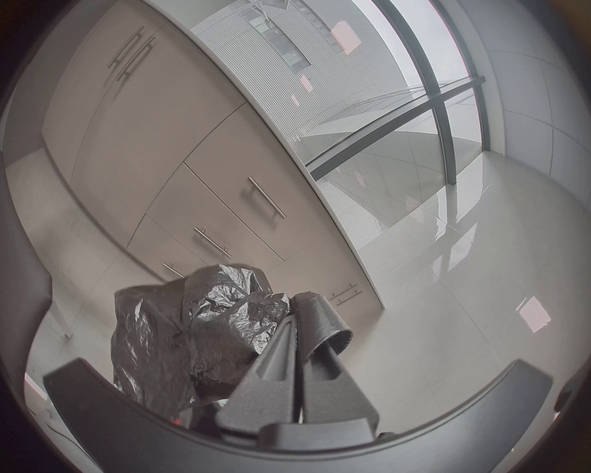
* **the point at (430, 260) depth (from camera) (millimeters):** 906
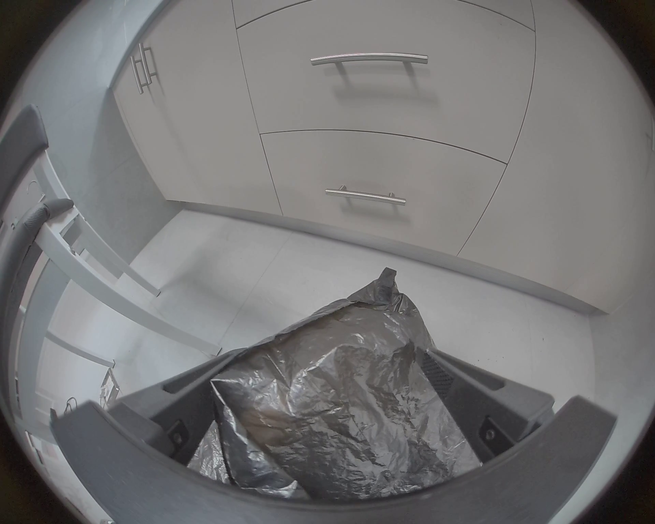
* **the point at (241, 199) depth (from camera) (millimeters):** 493
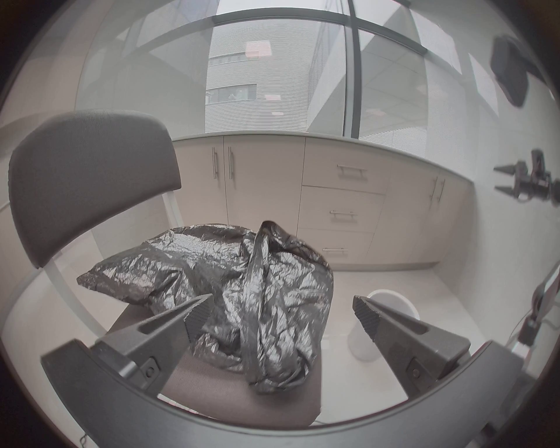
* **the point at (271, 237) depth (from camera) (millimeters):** 384
